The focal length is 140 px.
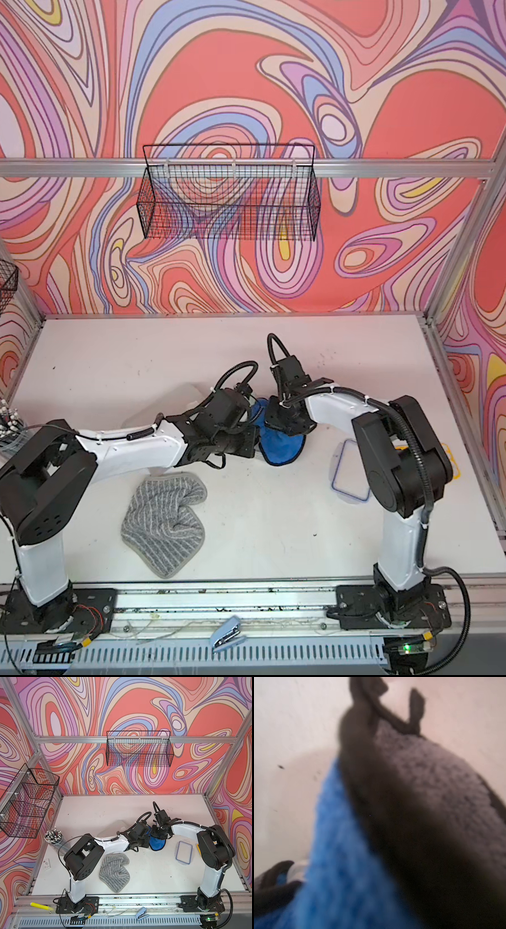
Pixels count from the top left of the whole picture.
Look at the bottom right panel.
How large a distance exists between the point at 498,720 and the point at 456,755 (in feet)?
0.07

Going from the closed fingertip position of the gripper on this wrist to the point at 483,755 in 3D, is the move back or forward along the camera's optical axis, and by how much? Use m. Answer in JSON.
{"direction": "back", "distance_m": 0.026}

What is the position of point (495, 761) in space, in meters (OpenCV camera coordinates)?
(0.057, -0.019, 0.068)

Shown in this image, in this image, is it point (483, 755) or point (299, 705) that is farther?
point (299, 705)

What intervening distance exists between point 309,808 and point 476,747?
0.373 feet

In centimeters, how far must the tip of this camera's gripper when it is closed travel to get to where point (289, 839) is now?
8.8

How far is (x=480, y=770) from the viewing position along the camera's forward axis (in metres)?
0.07

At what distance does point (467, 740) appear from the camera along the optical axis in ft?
0.23

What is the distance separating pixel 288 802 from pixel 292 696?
0.237ft

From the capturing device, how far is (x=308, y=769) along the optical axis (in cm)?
10.4

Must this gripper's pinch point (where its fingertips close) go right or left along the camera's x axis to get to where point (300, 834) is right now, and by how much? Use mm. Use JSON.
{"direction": "left", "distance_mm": 68}

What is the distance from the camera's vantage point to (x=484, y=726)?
0.217 feet

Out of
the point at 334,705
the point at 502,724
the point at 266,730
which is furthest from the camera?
the point at 266,730

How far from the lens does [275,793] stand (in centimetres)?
11.9

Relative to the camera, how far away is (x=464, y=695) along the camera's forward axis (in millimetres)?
66

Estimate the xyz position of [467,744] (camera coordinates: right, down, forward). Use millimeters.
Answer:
(44, -27, 70)

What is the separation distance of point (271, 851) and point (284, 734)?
0.328ft

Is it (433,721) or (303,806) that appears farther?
(303,806)

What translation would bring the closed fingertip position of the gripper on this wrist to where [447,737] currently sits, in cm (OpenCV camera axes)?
(3.3, -8.2, -2.3)

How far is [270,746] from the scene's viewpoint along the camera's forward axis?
11.2cm

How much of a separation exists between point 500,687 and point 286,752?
5.23 inches

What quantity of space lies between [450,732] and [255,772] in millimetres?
151

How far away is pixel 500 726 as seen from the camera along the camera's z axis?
64 millimetres

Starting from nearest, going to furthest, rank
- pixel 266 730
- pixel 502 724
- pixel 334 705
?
pixel 502 724, pixel 334 705, pixel 266 730

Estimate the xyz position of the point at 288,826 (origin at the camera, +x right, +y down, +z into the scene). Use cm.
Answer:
(-7.8, 1.9, 12.1)

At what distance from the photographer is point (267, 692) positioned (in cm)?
10.4

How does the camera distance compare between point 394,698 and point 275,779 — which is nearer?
point 394,698
